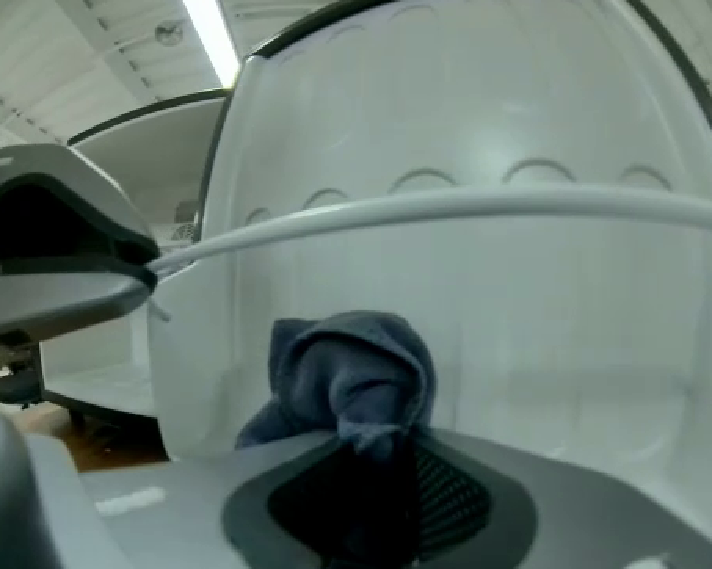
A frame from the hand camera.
Of the bunched cloth at (350, 367) and the spot at (171, 391), which one is farther from the camera? spot at (171, 391)
Does the camera see the spot at (443, 242) at a greater distance than the spot at (297, 287)? Answer yes or no. no
I'd like to know the distance between the bunched cloth at (350, 367) and the spot at (559, 416). (in m) Roughly is fine. Number only. 0.10
